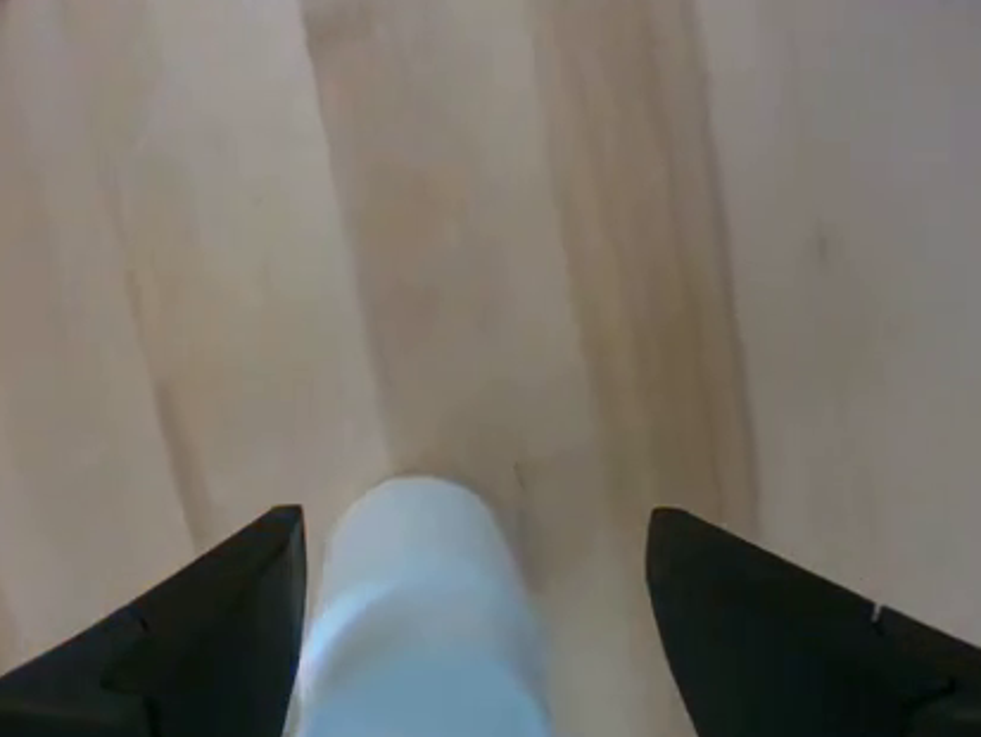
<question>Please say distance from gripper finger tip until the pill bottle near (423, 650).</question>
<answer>2.4 cm</answer>
